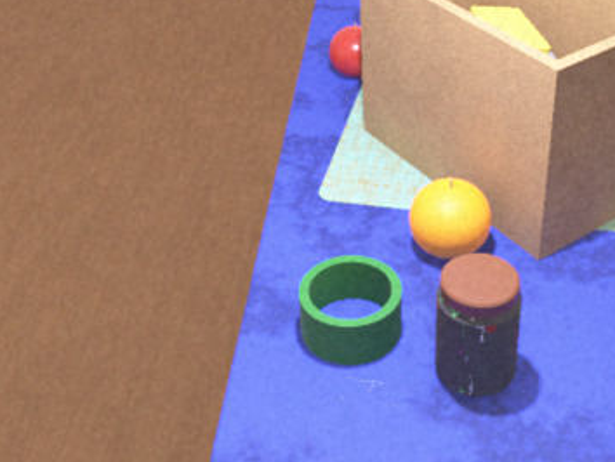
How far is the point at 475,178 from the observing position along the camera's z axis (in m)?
1.023

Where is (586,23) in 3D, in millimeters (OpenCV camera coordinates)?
(305, -227, 1054)

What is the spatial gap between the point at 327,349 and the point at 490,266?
170 mm

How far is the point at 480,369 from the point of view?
0.828 meters

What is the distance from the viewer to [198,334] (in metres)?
1.964

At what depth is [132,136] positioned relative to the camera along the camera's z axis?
252.6 centimetres

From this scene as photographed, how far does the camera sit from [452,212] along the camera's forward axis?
0.947m

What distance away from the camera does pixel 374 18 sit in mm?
1067

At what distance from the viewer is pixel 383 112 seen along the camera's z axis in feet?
3.710

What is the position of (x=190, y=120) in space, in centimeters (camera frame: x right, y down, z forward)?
(-30.4, -28.7, 256.8)

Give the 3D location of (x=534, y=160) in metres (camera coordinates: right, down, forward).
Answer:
(0.215, -0.066, 0.926)

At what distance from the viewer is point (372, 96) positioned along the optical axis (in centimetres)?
113.7

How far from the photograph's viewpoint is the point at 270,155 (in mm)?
2424
